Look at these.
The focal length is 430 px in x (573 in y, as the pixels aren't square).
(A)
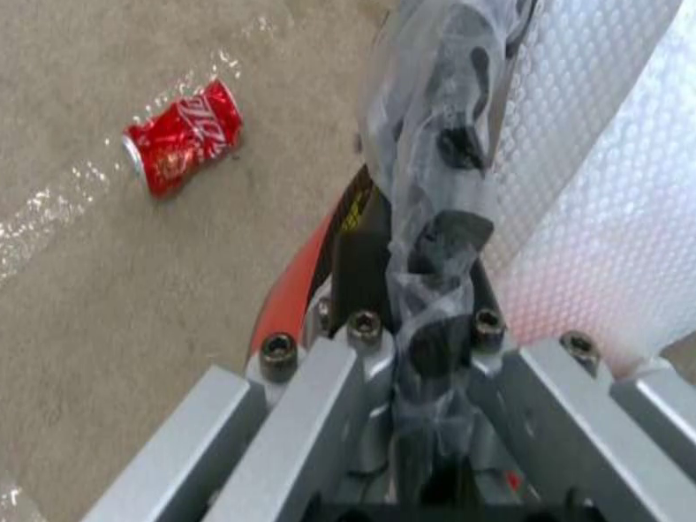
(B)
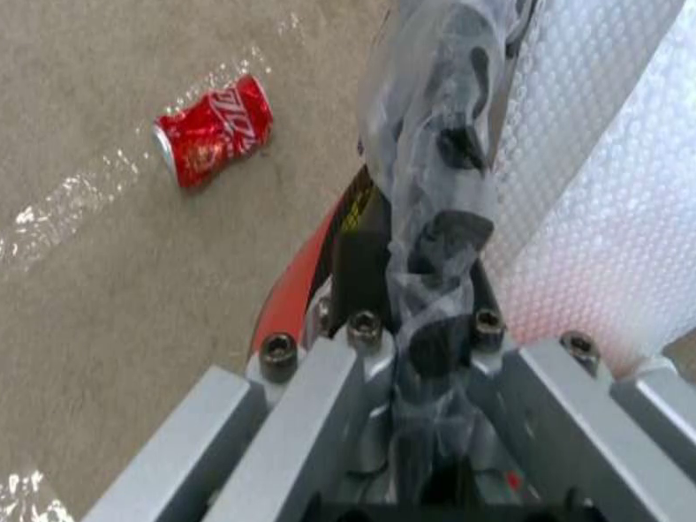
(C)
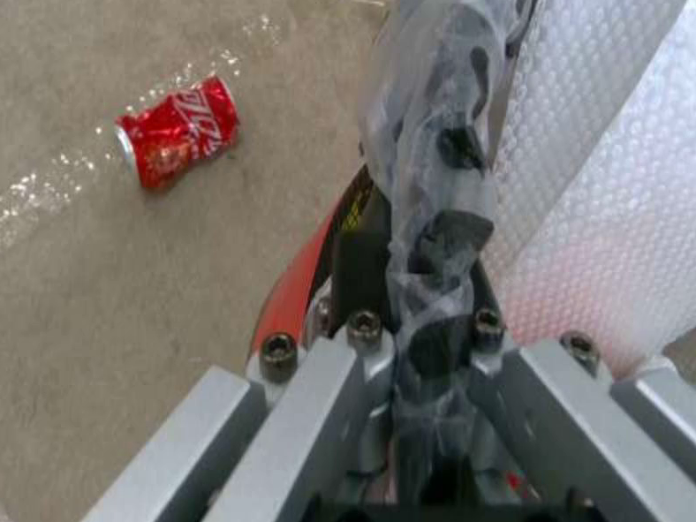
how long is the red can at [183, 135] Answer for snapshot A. 11.8 cm
